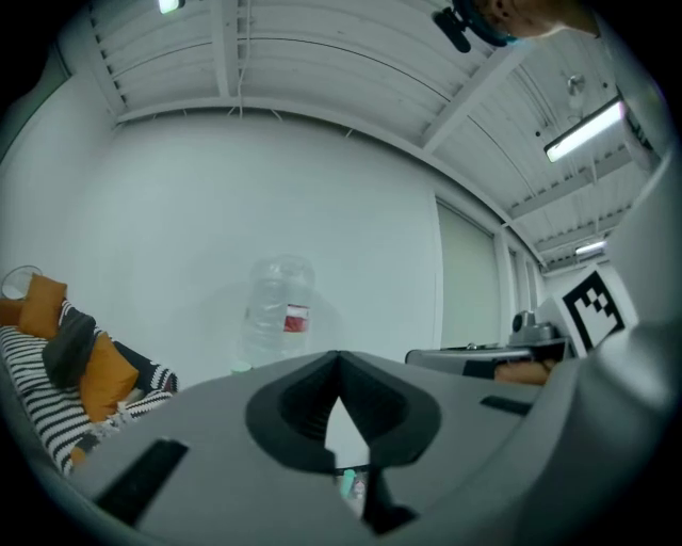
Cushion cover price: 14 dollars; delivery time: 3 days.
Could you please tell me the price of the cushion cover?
14 dollars
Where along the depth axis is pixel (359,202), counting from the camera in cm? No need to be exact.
109 cm
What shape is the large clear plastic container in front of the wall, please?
Roughly cylindrical
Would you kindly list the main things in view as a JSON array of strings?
["orange cushions", "dark cushion", "black and white striped fabric", "large clear plastic bottle", "white wall", "ceiling lights", "black and white marker", "gripper"]
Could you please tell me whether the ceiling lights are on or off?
Switched on
